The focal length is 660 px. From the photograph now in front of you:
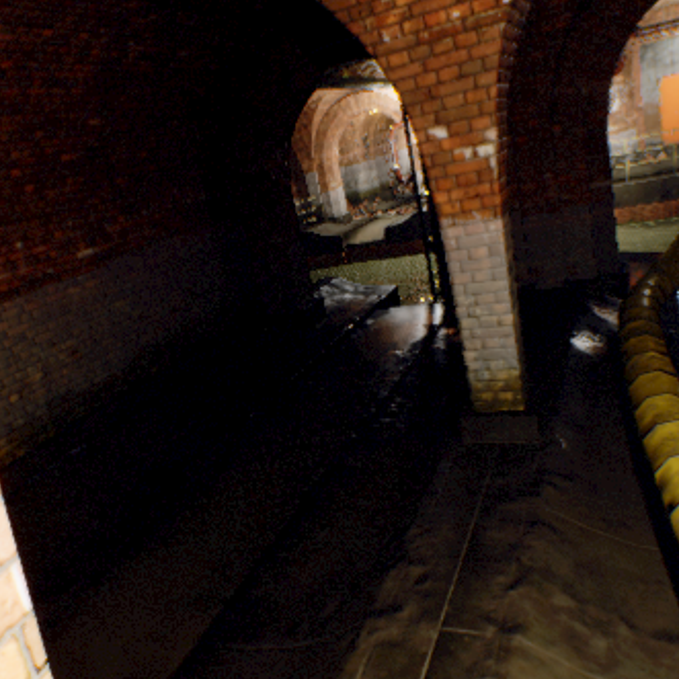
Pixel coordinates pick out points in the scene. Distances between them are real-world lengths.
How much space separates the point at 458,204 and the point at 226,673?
3.61m

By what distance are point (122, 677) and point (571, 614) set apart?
9.55 ft

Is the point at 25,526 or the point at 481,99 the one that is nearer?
the point at 481,99

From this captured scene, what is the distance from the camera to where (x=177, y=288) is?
940cm

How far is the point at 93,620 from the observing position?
16.2ft

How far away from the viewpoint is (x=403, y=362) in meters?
9.42

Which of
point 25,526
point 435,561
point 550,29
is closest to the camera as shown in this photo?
point 435,561

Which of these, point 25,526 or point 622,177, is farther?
point 622,177

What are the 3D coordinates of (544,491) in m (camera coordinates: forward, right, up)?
(4.64, 1.41, -1.07)

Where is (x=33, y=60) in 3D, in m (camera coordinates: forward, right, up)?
(6.17, -2.93, 2.65)

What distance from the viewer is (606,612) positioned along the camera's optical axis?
12.2 ft

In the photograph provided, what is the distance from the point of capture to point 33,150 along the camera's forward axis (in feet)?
22.5

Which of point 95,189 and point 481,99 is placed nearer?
point 481,99

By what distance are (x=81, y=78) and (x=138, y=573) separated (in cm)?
509

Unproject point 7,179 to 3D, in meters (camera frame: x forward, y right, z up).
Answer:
(6.63, -3.44, 1.64)

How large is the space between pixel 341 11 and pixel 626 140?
1825 cm

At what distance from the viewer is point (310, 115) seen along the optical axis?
80.7 ft

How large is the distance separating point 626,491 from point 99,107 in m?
6.68

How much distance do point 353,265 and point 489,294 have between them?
780 inches

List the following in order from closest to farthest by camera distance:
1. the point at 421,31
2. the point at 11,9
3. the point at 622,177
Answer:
the point at 421,31 → the point at 11,9 → the point at 622,177

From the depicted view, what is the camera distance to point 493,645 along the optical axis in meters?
3.35

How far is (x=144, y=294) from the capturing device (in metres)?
8.72

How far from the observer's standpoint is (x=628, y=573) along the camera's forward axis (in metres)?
4.06
